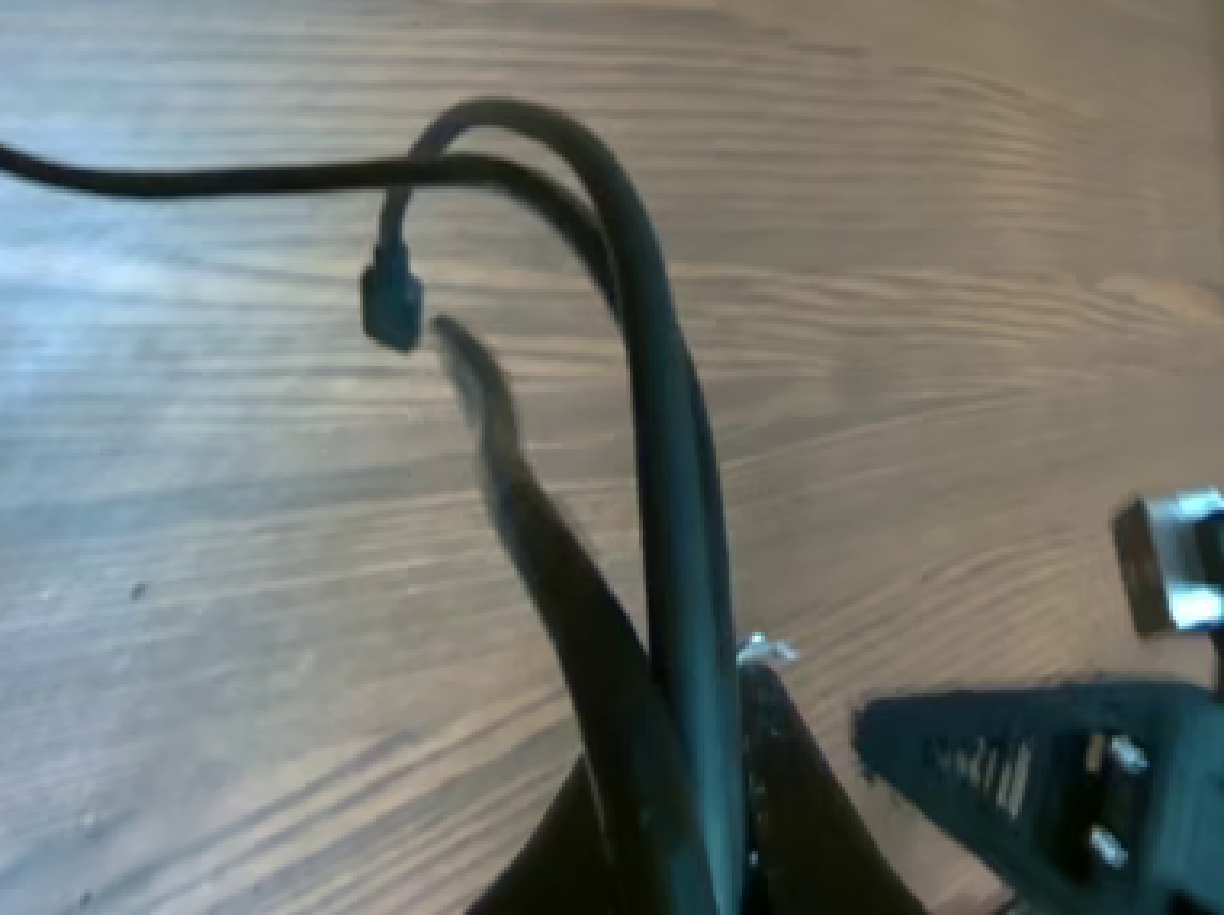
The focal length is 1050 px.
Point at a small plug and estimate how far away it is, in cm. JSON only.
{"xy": [390, 290], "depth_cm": 35.4}
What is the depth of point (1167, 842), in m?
0.235
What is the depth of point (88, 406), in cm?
29.8
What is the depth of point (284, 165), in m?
0.341
